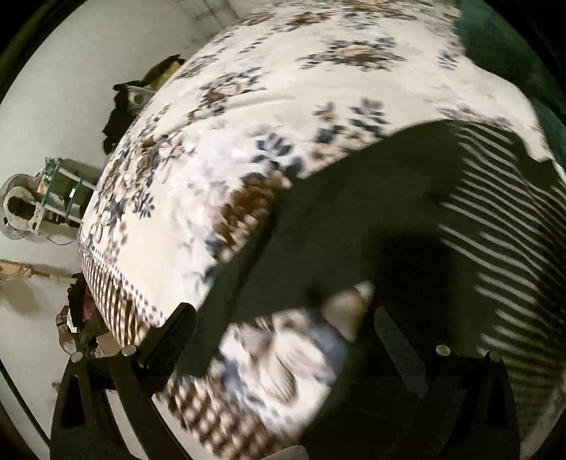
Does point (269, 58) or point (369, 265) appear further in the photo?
point (269, 58)

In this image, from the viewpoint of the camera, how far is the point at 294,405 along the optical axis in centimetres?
18.5

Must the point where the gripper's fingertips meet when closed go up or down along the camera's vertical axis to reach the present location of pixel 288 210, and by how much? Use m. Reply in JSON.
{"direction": "up", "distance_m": 0.070}

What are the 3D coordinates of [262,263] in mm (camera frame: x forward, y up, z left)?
(241, -25, 24)

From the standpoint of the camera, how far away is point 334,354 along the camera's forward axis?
0.191m

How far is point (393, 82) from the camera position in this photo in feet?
0.868

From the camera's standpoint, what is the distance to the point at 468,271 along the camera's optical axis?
0.532 ft

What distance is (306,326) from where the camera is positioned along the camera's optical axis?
208 mm

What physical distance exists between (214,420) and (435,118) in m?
0.530

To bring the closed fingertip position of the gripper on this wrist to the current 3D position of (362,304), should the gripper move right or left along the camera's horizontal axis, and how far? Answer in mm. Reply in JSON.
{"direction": "right", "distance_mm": 77}

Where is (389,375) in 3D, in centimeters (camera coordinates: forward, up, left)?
(16.4, -13.3, -10.3)

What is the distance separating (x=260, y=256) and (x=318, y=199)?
9.3 centimetres

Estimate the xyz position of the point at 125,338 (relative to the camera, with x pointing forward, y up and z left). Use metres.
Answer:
(0.299, -0.187, 0.303)

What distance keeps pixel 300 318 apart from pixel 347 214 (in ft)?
0.395

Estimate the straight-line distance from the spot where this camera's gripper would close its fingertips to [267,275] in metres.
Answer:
0.106

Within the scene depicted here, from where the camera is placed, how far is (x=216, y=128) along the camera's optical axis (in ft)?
1.148

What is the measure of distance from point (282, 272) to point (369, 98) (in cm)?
29.3

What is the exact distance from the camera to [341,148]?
0.256 metres

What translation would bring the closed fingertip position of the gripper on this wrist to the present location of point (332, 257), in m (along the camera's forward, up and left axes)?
(0.088, 0.017, -0.050)

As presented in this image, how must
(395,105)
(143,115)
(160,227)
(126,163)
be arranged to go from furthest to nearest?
(143,115) → (126,163) → (160,227) → (395,105)

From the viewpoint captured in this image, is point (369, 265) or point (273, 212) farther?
point (273, 212)

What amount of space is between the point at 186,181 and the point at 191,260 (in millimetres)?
143

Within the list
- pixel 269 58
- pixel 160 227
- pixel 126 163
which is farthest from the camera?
pixel 126 163

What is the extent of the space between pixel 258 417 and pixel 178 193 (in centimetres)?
35.3

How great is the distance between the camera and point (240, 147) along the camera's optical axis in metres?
0.312

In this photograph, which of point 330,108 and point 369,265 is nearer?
point 369,265

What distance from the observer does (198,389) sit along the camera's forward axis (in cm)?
22.3
